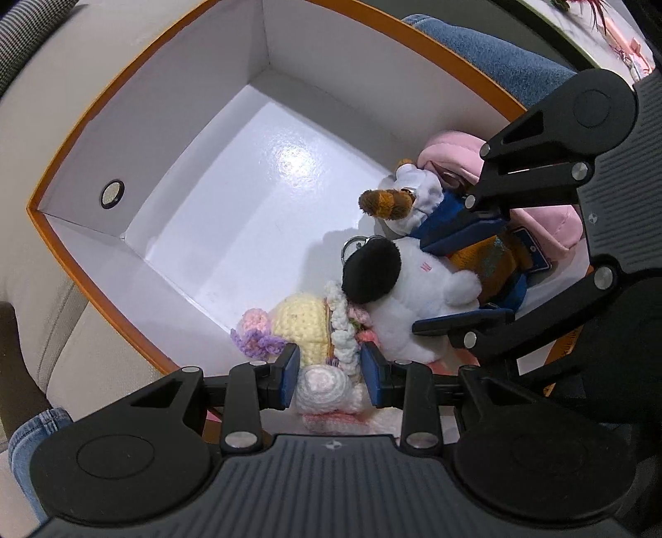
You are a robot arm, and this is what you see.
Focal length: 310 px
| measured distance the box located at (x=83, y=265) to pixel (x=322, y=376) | 5 in |
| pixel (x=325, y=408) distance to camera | 5 in |
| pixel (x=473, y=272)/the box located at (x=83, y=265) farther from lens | pixel (x=473, y=272) |
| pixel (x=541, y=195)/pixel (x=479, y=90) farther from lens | pixel (x=479, y=90) |
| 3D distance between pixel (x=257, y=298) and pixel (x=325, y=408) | 4 in |
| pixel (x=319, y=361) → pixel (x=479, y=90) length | 7 in |
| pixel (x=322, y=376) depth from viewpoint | 5 in |
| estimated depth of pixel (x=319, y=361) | 6 in |
